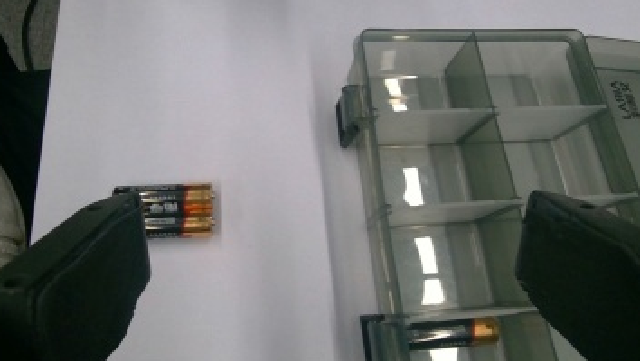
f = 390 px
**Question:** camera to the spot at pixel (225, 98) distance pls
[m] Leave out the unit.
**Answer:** 0.23

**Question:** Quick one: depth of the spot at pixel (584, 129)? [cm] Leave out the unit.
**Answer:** 23

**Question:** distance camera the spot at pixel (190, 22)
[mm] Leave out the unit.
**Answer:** 243

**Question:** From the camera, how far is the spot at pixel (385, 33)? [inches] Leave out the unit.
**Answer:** 8

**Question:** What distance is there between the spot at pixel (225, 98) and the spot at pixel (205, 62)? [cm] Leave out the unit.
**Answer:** 3

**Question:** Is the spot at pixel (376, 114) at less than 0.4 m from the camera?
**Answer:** Yes.

